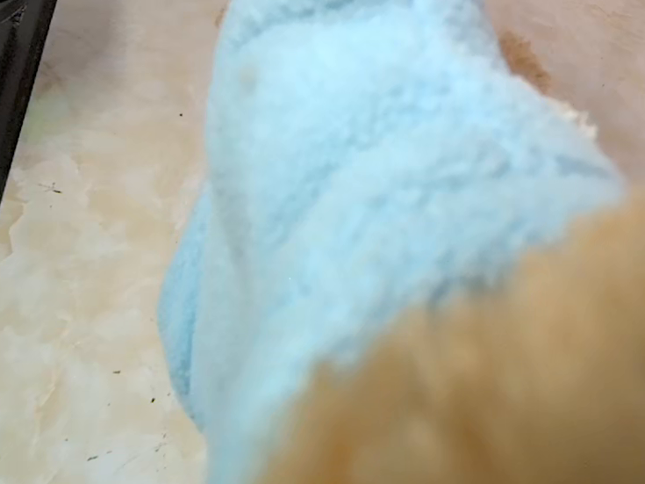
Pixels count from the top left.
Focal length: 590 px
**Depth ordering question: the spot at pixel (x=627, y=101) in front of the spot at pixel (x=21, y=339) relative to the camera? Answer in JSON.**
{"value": false}

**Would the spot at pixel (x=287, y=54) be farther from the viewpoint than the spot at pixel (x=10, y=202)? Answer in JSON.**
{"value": false}

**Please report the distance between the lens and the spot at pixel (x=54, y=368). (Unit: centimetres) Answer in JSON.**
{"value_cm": 29.1}

